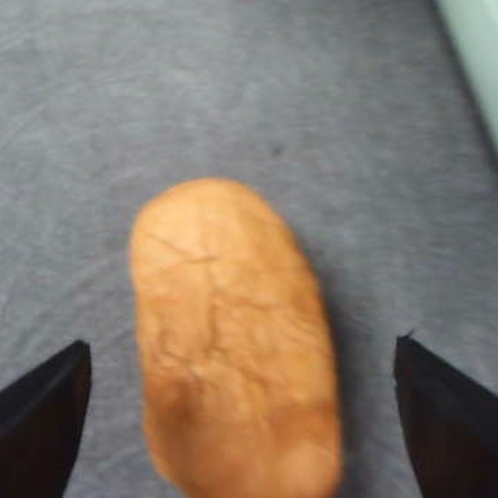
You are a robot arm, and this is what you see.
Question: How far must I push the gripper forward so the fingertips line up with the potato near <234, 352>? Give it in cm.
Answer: 2.1 centimeters

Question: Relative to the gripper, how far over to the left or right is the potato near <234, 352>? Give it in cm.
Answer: 0.3 centimeters to the left

